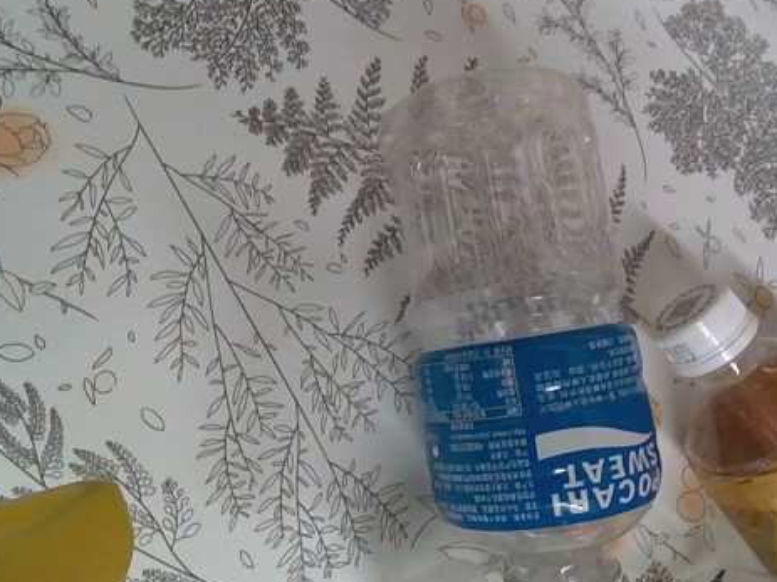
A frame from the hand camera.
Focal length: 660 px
Operator: What forward distance along the gripper's pointing direction separates the fingertips from the blue-labelled bottle located at x=527, y=421?
Robot: 6 centimeters ahead.
Operator: What forward distance along the gripper's pointing direction separates the fingertips from the amber-filled bottle located at x=772, y=430?
Robot: 9 centimeters ahead.
Operator: Say whether the arm needs to shift left or right to align with the blue-labelled bottle located at x=527, y=421.
Robot: From what I can see, right.
